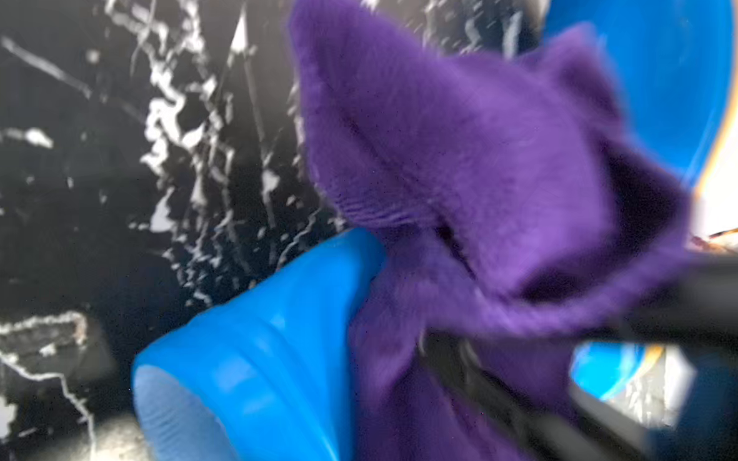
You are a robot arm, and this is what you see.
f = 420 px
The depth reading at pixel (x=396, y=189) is 85 mm.
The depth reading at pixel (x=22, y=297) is 86 mm.
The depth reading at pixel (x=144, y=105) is 104 mm.
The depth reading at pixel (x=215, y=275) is 119 mm.
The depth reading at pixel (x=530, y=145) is 78 mm.
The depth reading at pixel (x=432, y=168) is 79 mm.
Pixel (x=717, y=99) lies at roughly 193 mm from the camera.
